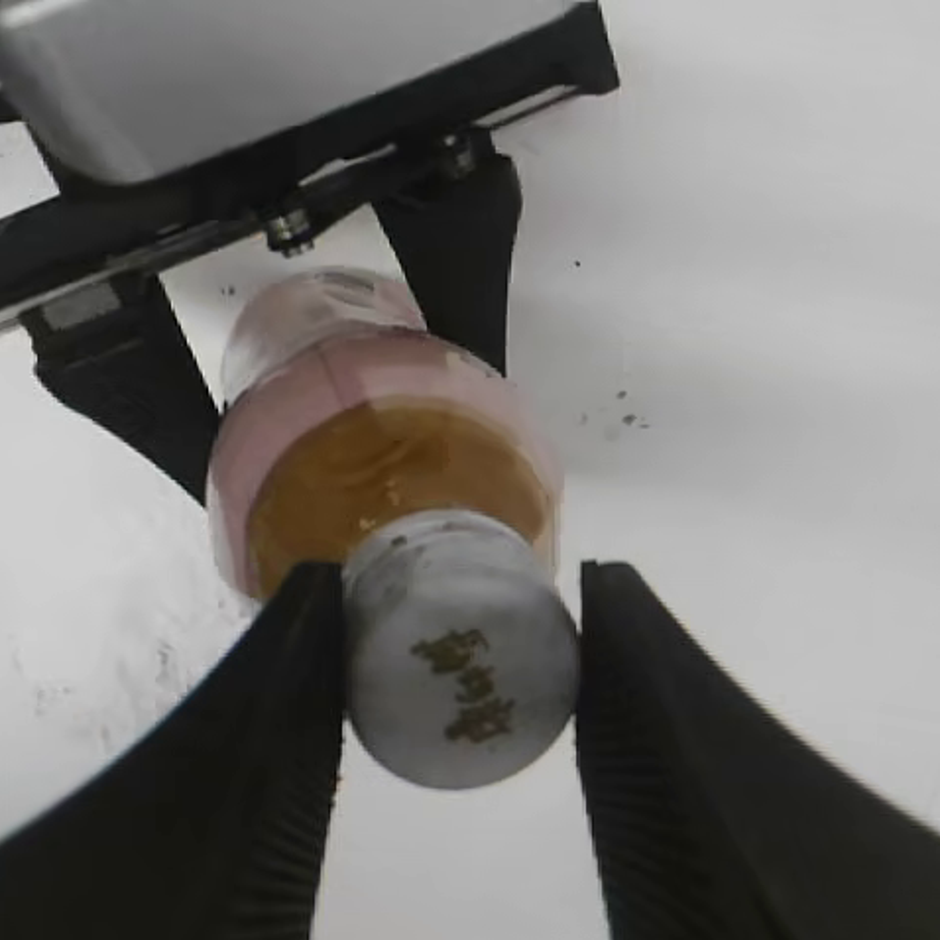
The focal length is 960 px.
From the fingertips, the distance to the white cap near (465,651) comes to 1 centimeter.
